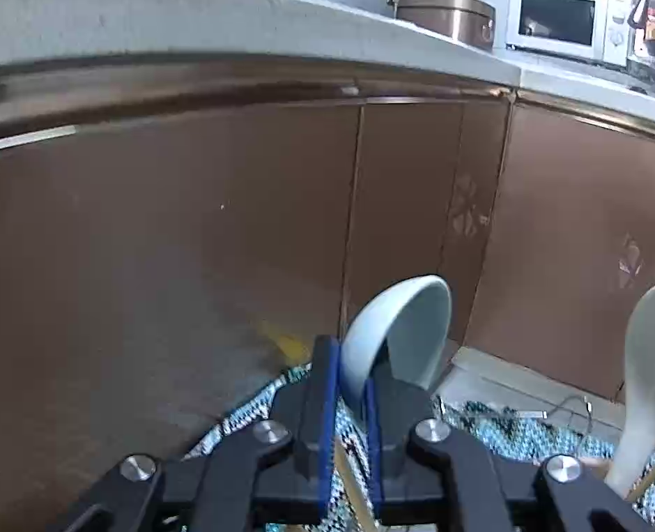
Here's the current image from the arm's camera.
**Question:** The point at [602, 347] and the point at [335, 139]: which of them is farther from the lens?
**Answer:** The point at [602, 347]

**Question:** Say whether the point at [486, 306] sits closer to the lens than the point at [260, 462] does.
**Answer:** No

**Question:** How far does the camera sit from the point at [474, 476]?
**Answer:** Around 2.5 in

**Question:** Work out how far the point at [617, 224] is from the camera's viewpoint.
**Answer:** Around 29.7 in

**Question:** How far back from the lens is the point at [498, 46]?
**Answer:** Around 48.9 in

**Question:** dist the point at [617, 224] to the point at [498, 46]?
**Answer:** Around 32.6 in

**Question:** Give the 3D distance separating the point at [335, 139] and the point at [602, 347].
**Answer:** Around 34.2 in

